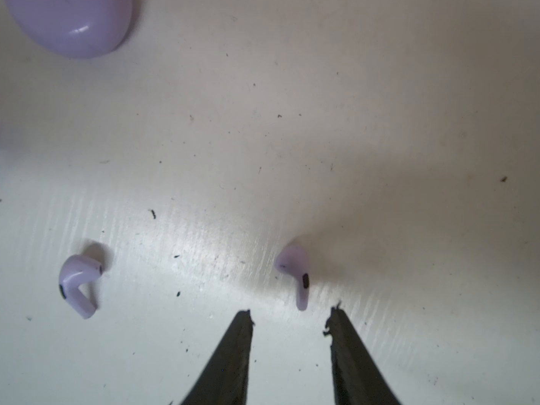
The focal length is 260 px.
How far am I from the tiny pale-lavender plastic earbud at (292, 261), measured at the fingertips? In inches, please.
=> ~1.3 inches
